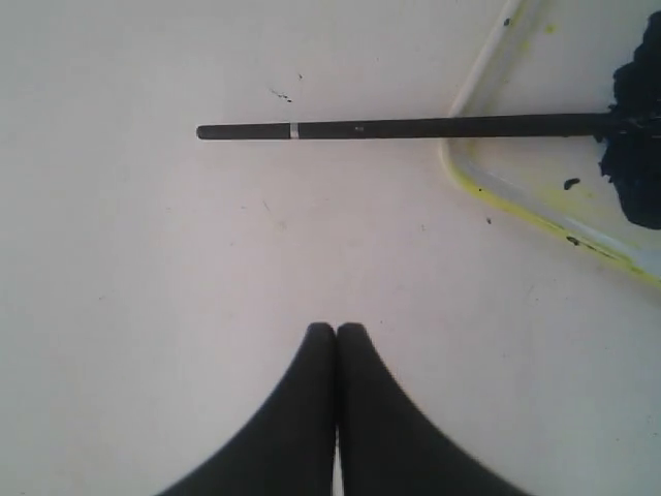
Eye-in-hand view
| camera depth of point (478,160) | 314 mm |
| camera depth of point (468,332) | 328 mm |
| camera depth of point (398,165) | 317 mm |
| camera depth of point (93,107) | 325 mm |
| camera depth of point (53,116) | 328 mm |
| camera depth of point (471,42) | 304 mm |
